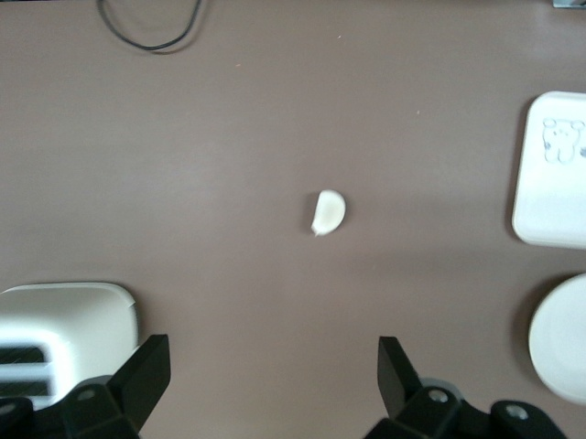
| forward distance from the jaw tips along the tool axis to the bun (cm) | 37 |
| claw alignment to the bun (cm) | 6 to the right, 5 up |
